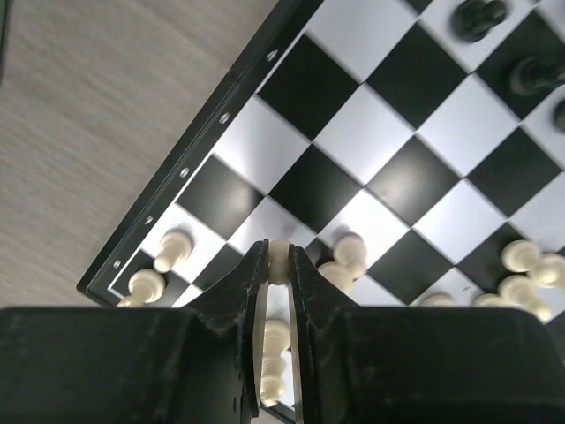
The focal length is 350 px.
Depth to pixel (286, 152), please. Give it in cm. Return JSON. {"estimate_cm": 15.4}
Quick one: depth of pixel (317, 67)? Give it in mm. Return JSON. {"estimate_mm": 142}
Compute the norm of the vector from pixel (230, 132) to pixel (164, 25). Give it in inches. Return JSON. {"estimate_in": 2.2}
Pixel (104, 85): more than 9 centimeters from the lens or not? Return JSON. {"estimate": true}
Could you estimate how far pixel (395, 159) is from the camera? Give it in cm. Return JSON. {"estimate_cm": 15.3}
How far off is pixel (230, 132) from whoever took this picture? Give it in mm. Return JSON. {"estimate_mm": 153}
